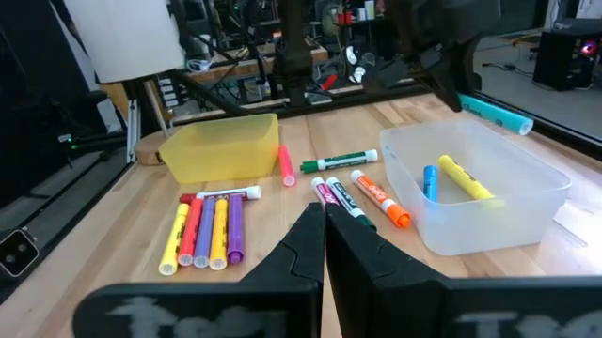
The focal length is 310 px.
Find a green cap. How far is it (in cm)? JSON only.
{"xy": [310, 165], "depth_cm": 47.9}
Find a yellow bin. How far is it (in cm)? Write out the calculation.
Location: (222, 149)
Edges: (162, 158), (277, 143)
Size in the image = √((277 − 162)² + (158 − 143)²) = 116 px
Real size ≈ 18.8 cm
Depth = focal length × real size / size in the image = 310 × 18.8 / 116 = 50.2 cm
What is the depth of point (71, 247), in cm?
40.4
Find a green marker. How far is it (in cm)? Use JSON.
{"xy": [354, 159], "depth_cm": 47.8}
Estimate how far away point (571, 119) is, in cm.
231.2
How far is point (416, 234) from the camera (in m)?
0.323
